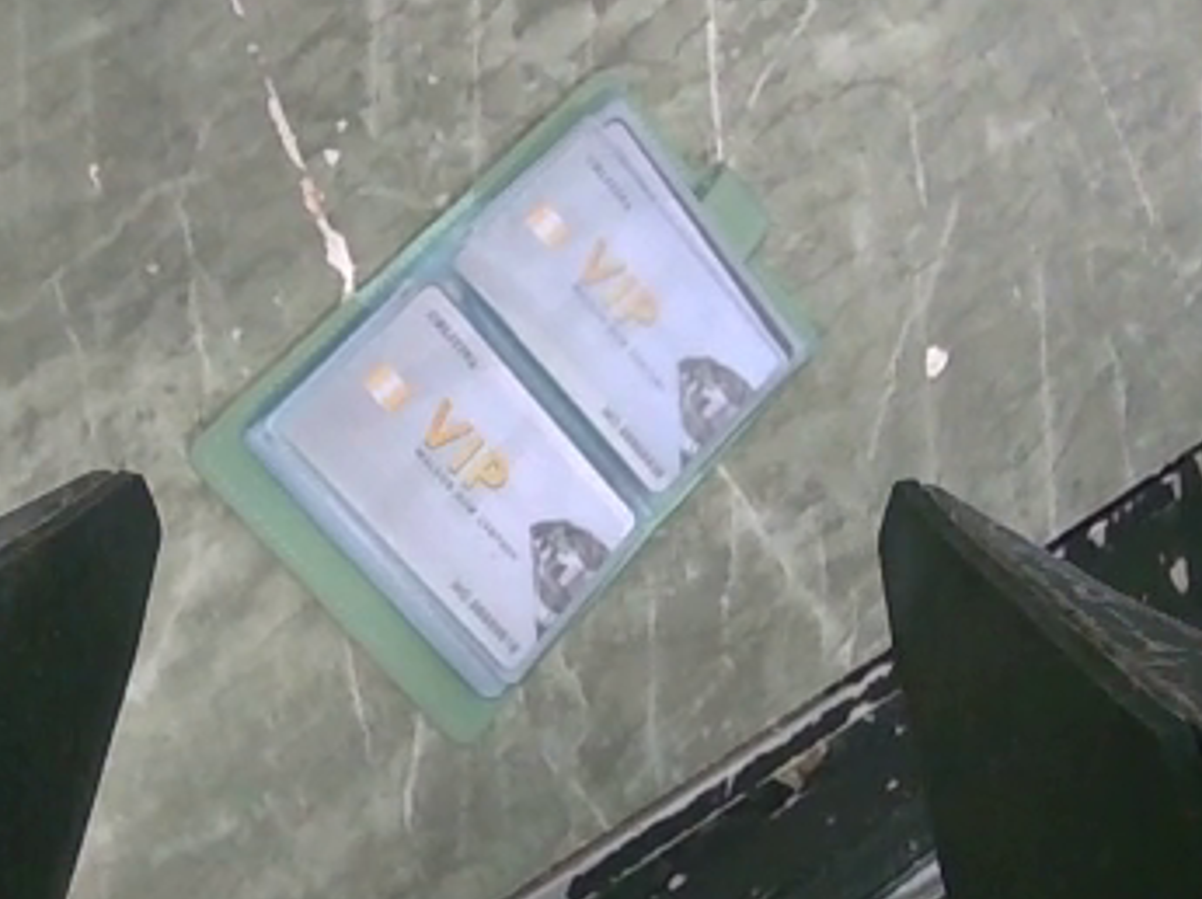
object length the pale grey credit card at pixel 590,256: 89 mm
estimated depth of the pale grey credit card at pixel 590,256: 364 mm
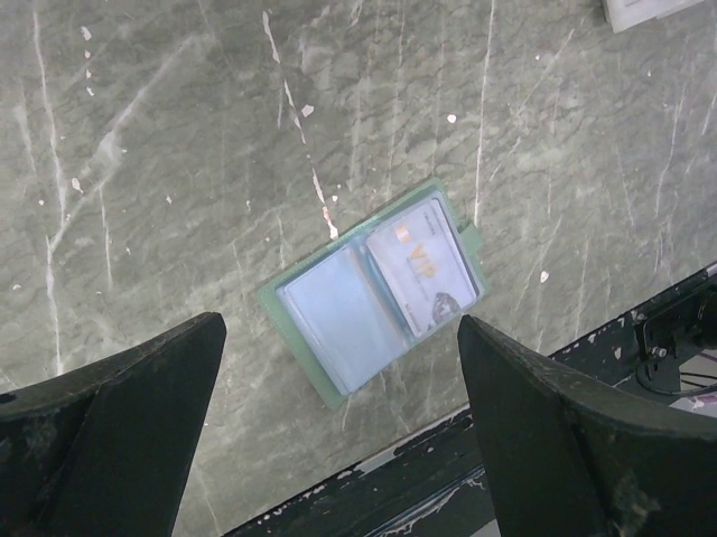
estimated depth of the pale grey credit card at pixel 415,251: 316 mm
